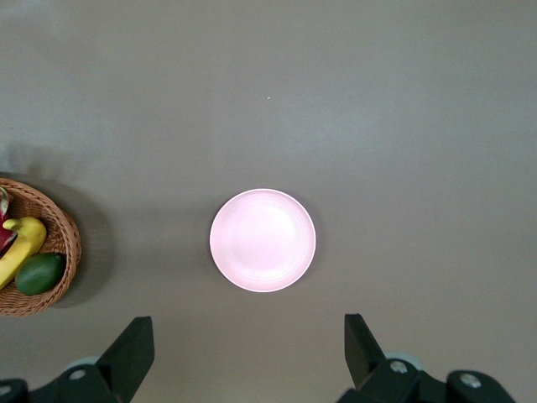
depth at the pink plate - 61.9 centimetres
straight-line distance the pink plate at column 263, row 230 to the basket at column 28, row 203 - 43.6 centimetres
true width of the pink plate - 19.6 centimetres
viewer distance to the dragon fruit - 56.9 centimetres
